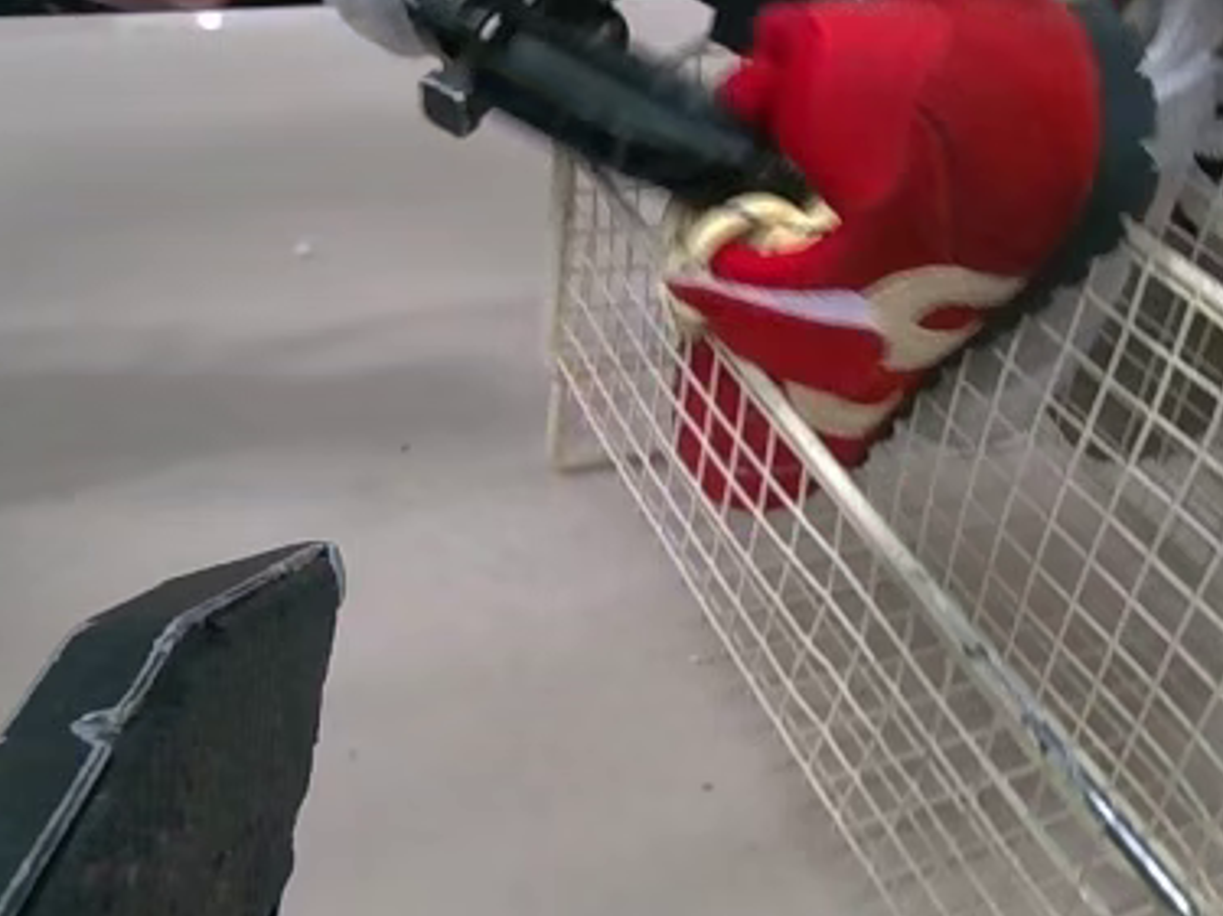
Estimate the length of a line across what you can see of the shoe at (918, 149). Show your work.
True span ≈ 9.5 cm
Opposite edges: (693, 338), (1085, 10)
Span in the image = √((1085 − 693)² + (338 − 10)²) = 511 px
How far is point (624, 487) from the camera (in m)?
0.37
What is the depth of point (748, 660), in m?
0.32
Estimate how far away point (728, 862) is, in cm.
27.6
